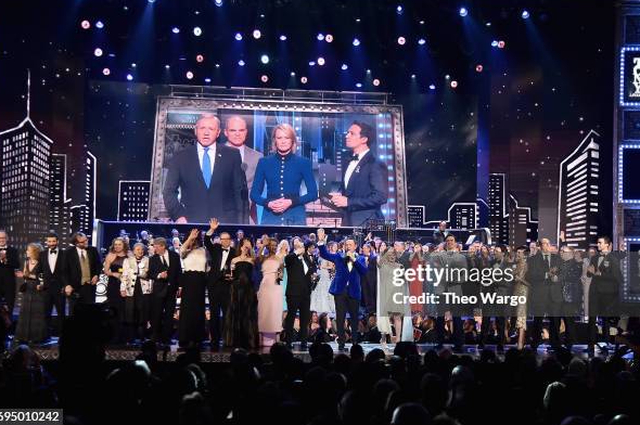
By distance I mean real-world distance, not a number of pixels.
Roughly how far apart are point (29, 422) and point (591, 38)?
1495cm

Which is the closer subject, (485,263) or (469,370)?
(469,370)

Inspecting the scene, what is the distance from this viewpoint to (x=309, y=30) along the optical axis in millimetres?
16914

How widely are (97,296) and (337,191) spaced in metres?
5.49

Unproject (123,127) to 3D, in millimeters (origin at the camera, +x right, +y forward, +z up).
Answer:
(-4182, 16856, 1809)

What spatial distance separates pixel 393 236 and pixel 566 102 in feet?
15.7

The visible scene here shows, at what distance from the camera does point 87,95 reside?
658 inches

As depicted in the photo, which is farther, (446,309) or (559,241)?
(559,241)

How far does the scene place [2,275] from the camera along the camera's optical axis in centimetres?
1227

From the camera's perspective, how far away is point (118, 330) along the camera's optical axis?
1205 centimetres

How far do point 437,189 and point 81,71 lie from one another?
797cm

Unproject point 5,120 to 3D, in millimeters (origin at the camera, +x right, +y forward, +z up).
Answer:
(-6192, 15645, 1807)

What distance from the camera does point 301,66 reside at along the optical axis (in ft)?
56.5

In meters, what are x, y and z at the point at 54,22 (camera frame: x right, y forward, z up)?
(-5.39, 16.12, 3.87)

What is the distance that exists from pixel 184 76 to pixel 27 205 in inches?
167

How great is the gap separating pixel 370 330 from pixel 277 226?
2.89 m

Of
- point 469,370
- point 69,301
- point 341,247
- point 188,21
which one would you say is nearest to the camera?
point 469,370

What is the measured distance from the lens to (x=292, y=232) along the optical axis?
1557 centimetres

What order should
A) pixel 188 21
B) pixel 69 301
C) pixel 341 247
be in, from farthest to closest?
pixel 188 21 > pixel 341 247 > pixel 69 301

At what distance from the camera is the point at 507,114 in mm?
17199

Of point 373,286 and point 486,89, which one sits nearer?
point 373,286

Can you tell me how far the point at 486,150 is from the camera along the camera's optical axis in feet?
56.7

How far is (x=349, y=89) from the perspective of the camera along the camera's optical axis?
17338 mm
